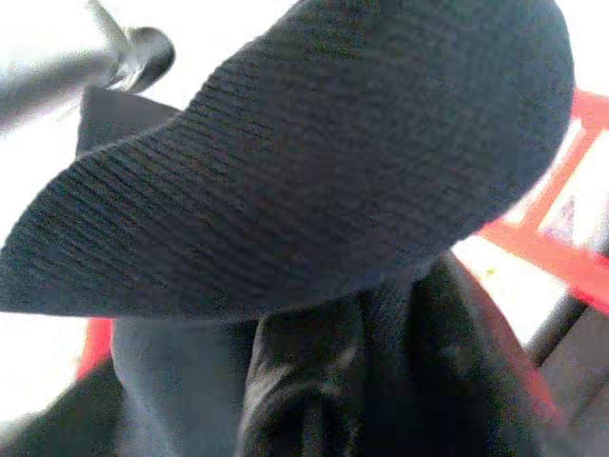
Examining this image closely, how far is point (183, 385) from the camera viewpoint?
0.256 ft

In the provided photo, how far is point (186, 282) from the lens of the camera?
56 millimetres

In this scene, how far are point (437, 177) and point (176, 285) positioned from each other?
0.04 meters

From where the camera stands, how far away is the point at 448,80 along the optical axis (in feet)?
0.18

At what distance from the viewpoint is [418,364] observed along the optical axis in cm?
6.2

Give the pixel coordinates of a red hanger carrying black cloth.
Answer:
(315, 238)

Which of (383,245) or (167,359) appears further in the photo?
(167,359)

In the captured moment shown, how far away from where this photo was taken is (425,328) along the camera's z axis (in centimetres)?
6.2

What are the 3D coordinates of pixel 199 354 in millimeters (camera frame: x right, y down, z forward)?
(-21, 26, 76)

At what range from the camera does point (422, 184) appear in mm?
55

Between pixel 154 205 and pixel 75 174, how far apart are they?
0.043 ft

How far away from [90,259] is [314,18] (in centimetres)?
4.9

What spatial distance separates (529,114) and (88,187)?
0.07 meters

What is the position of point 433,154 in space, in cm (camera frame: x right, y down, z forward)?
(1.9, -1.0, 5.5)

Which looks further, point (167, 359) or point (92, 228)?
point (167, 359)

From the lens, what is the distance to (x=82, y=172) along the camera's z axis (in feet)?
0.19

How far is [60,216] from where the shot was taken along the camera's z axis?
0.06 metres
